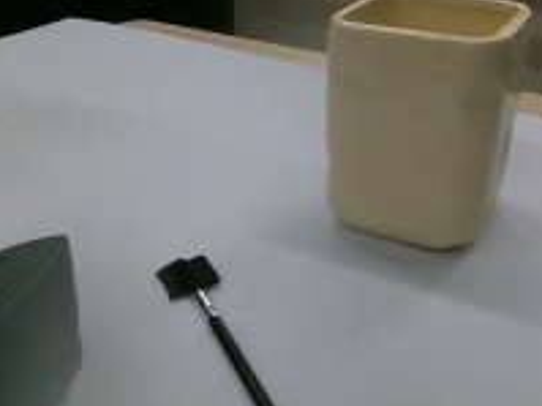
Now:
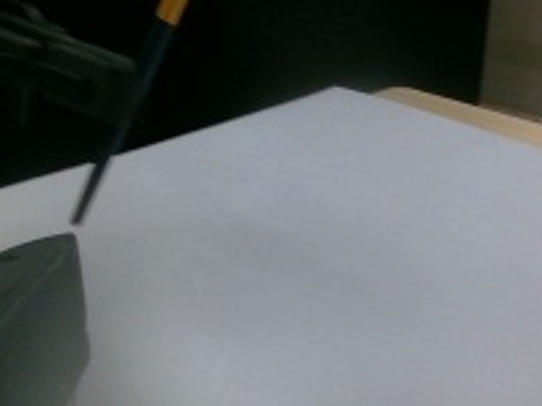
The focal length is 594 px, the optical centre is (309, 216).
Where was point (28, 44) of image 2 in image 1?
moved
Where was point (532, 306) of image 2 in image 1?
[238, 164]
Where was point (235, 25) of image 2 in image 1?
out of view
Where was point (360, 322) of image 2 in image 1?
[82, 193]
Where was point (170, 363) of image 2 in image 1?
out of view
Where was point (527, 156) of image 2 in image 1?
[245, 61]
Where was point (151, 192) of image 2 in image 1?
out of view
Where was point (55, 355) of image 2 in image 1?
on the gripper
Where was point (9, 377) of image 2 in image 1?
on the gripper
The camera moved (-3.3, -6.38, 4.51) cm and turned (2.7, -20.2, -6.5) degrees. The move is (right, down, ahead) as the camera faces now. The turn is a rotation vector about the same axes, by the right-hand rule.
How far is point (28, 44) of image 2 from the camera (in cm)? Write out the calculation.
In image 1: it moved, so can't triangulate
Depth by eye ≈ 23.2 cm
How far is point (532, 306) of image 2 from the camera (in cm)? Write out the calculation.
In image 1: (238, 164)
Lens distortion: small
With the camera's turn undone = (238, 164) rotated by (-2.7, 20.2, 6.5) degrees = (455, 196)
Parallax in y = 196 − 306 = -110 px
Pixels from centre = 196 − 216 = -20 px
Depth = (focal length × move down − pixels from centre × move ahead) / parallax = (594 × (-6.38) − (-20) × 4.51) / (-110) = (-3789.72 − (-90.2)) / (-110) = -3699.52 / (-110) = 33.6 cm
